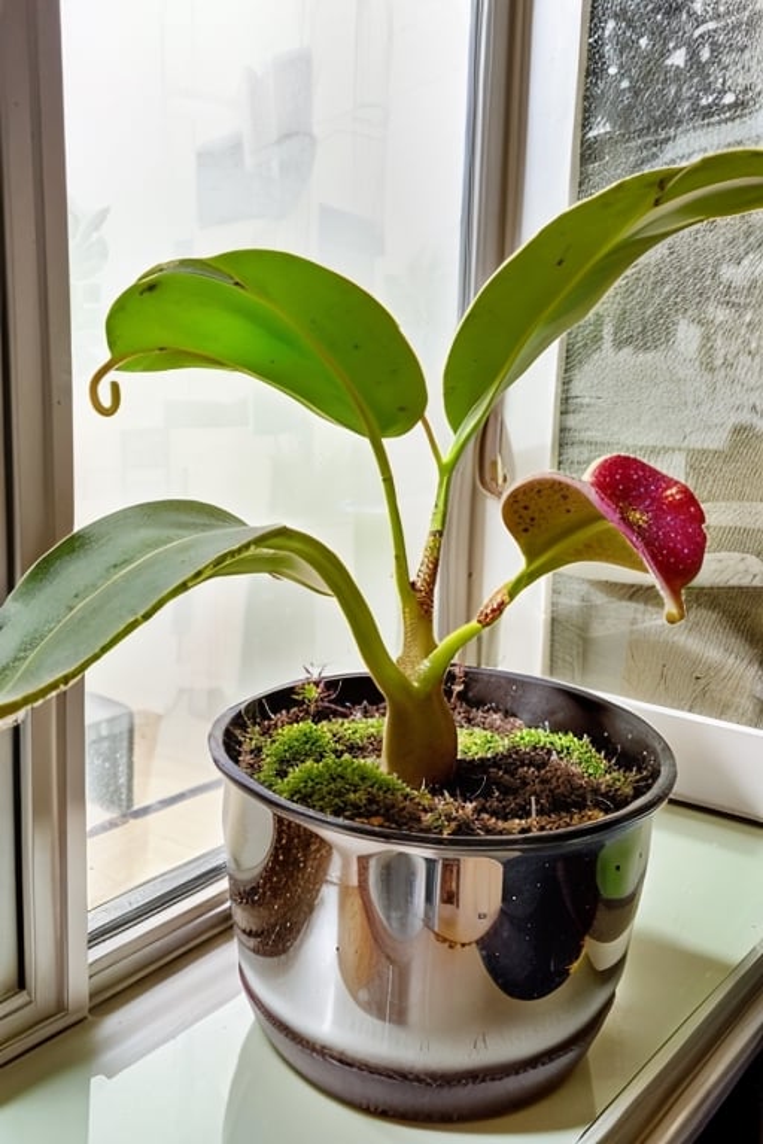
Question: Check whether the width of the silver metal pot is under 90 mm. Yes or no?
Answer: no

Question: Depth to the silver metal pot, please.
Answer: 376 mm

Question: How far is the large green leaf at 273,334 from the silver metal pot at 438,924?
Answer: 202 mm

